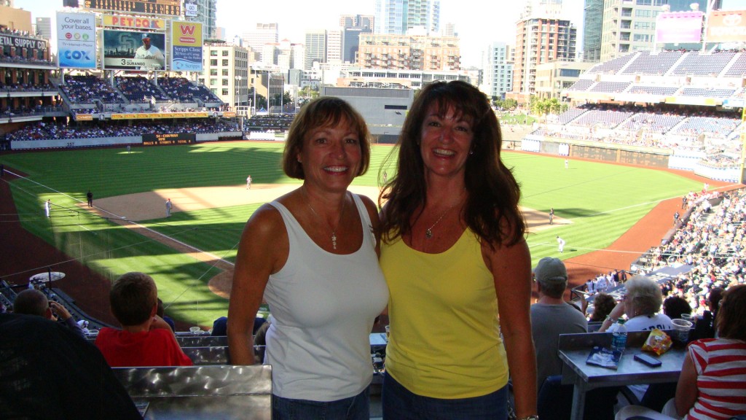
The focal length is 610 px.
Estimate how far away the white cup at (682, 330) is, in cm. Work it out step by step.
Edge pixels: (682, 318), (682, 342)
Actual size ≈ 15.2 cm
Size in the image = 342 − 318 = 24 px
Depth = focal length × actual size ÷ size in the image = 610 × 15.2 ÷ 24 = 386.3 cm
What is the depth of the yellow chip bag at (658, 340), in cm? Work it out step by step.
Edge pixels: (663, 331), (650, 353)
Actual size ≈ 15.9 cm
Size in the image = √((663 − 650)² + (353 − 331)²) = 26 px
Depth = focal length × actual size ÷ size in the image = 610 × 15.9 ÷ 26 = 373.0 cm
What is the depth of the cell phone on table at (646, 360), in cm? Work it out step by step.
Edge pixels: (634, 354), (661, 365)
Actual size ≈ 16.5 cm
Size in the image = √((661 − 634)² + (365 − 354)²) = 29 px
Depth = focal length × actual size ÷ size in the image = 610 × 16.5 ÷ 29 = 347.1 cm
